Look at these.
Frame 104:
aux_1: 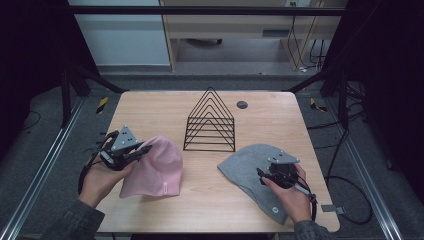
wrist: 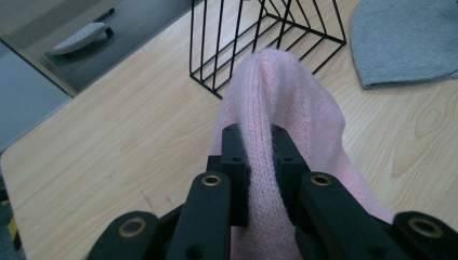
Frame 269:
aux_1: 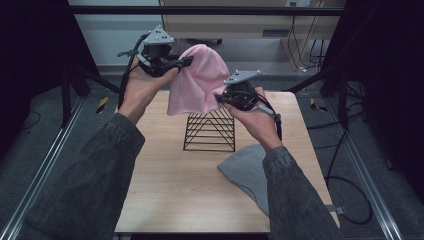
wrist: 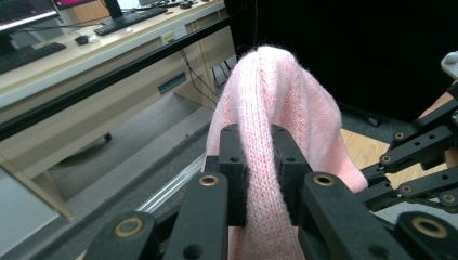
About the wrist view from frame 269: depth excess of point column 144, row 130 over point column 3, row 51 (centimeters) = 53.3
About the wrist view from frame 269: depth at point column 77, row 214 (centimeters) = 128.4
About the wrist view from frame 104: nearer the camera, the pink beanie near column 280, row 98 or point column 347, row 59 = pink beanie near column 280, row 98
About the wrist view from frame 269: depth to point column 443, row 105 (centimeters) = 17.5
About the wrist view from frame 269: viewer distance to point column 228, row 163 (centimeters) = 8.1
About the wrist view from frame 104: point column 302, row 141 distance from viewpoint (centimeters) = 12.6
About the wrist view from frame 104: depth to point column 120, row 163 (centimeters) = 32.7
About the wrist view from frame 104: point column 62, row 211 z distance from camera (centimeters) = 30.8
